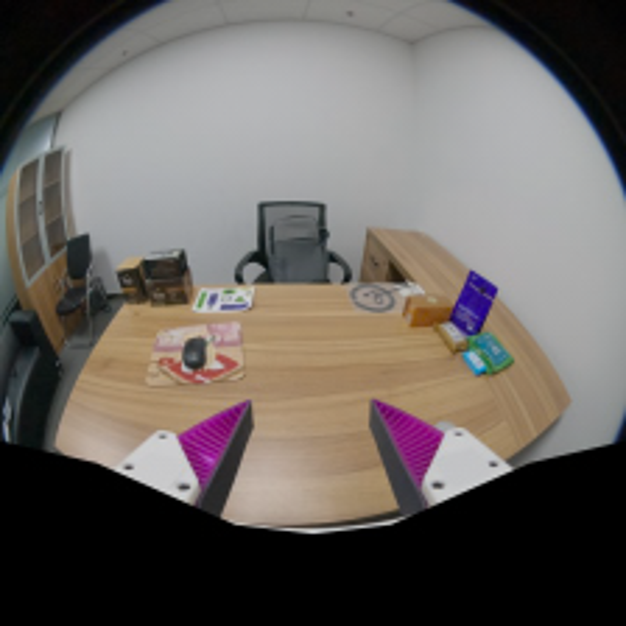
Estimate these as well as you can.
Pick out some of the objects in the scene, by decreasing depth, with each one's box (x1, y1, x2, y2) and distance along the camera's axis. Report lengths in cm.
black office chair: [235, 201, 352, 285]; 135.0 cm
colorful sticker sheet: [193, 288, 254, 313]; 76.4 cm
dark brown box: [145, 268, 193, 305]; 68.4 cm
orange cardboard box: [402, 293, 453, 327]; 67.9 cm
dark brown box: [143, 249, 187, 279]; 64.7 cm
blue purple box: [450, 271, 497, 335]; 64.6 cm
dark brown box: [117, 257, 145, 305]; 63.9 cm
small yellow box: [433, 321, 467, 352]; 62.8 cm
green packet: [467, 333, 514, 374]; 57.4 cm
red beige mouse pad: [145, 321, 243, 386]; 56.1 cm
black computer mouse: [182, 338, 207, 369]; 52.6 cm

